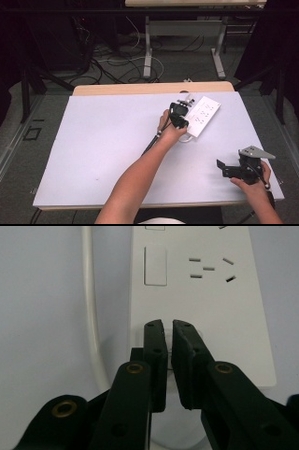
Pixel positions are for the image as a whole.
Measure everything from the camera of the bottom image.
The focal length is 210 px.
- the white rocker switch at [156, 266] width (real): 0.5 inches
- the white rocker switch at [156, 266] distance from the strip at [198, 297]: 1.3 inches
